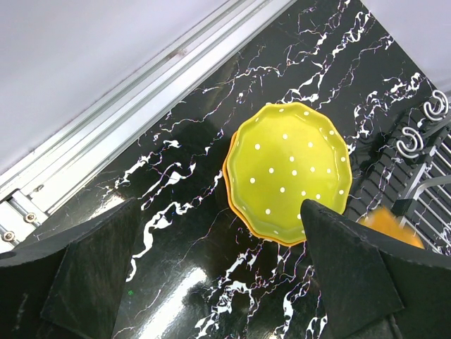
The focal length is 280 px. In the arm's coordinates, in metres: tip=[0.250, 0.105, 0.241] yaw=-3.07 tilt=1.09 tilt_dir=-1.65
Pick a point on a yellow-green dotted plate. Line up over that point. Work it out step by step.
Yellow-green dotted plate: at (289, 158)
Spot straight below the gripper: (175, 220)
Gap right in the image ≈ 0.154 m
Gap up in the image ≈ 0.090 m
Image right, in the arm's axes = (cos(yaw), sin(yaw)) = (cos(-3.07), sin(-3.07)) = (-0.997, -0.072)
Image up, in the arm's axes = (-sin(yaw), cos(yaw)) = (0.072, -0.997)
Move = gap right × image right + gap up × image up = 0.154 × (-0.997, -0.072) + 0.090 × (0.072, -0.997) = (-0.147, -0.101) m
Goal = tip + move = (0.250, 0.105) + (-0.147, -0.101) = (0.103, 0.004) m
Distance to move = √((-0.147)² + (-0.101)²) = 0.178 m
Lined up before the move (within 0.02 m)? 0.178 ≥ 0.02, so no
